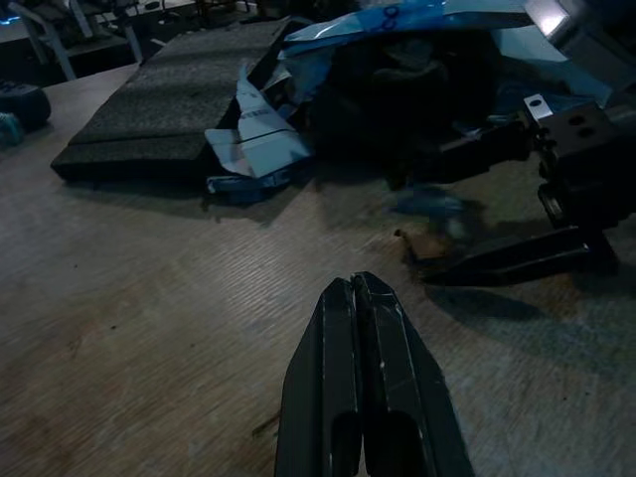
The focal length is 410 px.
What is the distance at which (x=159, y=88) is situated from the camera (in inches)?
13.77

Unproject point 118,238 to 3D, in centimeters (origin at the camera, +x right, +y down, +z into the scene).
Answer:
(-12.6, 0.1, 25.3)

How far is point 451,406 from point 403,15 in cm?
24.5

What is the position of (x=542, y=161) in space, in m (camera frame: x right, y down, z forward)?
(0.100, -0.034, 0.186)

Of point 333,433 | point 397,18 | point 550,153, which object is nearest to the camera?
point 333,433

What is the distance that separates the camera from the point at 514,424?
145mm

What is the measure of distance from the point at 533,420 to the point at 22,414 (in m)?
0.197

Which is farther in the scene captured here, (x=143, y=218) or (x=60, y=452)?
(x=143, y=218)

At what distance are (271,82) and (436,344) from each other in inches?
9.69

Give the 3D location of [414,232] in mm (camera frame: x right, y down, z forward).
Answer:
(52, -3, 232)

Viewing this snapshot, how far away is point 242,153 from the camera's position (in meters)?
0.271

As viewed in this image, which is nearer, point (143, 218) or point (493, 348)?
point (493, 348)

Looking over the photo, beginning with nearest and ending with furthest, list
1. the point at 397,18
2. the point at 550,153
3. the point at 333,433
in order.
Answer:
the point at 333,433
the point at 550,153
the point at 397,18

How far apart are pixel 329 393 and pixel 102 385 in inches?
5.70

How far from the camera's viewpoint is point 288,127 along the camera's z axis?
285 mm

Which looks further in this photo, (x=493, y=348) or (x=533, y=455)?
(x=493, y=348)

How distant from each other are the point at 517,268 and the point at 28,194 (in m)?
0.333

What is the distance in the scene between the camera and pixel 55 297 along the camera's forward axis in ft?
0.707

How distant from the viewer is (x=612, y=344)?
0.168 m

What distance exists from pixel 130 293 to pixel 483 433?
176 mm

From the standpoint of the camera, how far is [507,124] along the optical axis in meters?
0.211

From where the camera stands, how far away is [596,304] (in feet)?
0.604

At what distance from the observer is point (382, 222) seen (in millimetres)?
241
